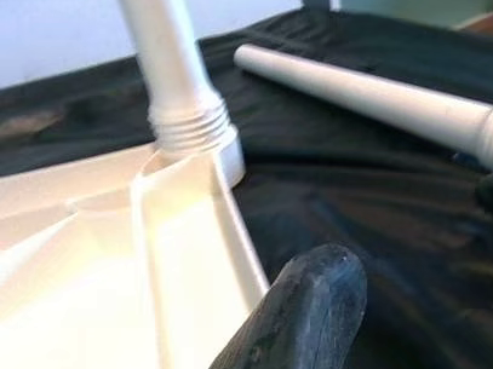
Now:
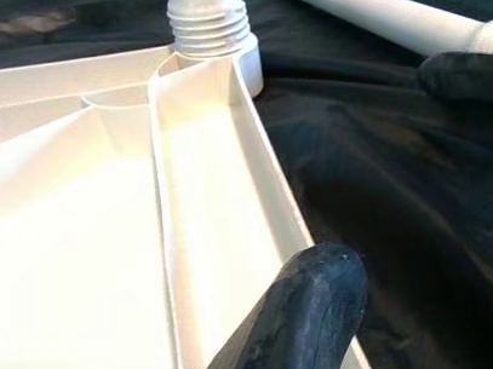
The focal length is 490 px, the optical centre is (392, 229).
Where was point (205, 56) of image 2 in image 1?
[186, 152]
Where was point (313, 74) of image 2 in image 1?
[292, 158]
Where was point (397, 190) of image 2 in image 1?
[376, 273]
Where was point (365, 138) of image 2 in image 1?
[343, 221]
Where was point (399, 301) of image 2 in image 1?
out of view
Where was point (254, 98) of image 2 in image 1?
[234, 188]
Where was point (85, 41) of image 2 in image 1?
[73, 139]
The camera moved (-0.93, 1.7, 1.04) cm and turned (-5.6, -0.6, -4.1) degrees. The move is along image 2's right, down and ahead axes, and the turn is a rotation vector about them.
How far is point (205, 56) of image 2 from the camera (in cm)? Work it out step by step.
In image 1: (186, 152)
Lens distortion: small
Corrected for the turn = (186, 152) rotated by (5.6, 0.6, 4.1) degrees = (195, 88)
Disparity in y = 88 - 56 = 32 px
Pixels from centre = 88 - 229 = -141 px
Depth = (focal length * move down - pixels from centre * move ahead) / disparity = (490 * 1.7 - (-141) * 1.04) / 32 = (833 - (-146.64)) / 32 = 979.64 / 32 = 30.6 cm
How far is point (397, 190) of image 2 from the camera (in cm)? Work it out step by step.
In image 1: (376, 273)
Lens distortion: small
Corrected for the turn = (376, 273) rotated by (5.6, 0.6, 4.1) degrees = (380, 224)
Disparity in y = 224 - 190 = 34 px
Pixels from centre = 224 - 229 = -5 px
Depth = (focal length * move down - pixels from centre * move ahead) / disparity = (490 * 1.7 - (-5) * 1.04) / 34 = (833 - (-5.2)) / 34 = 838.2 / 34 = 24.7 cm
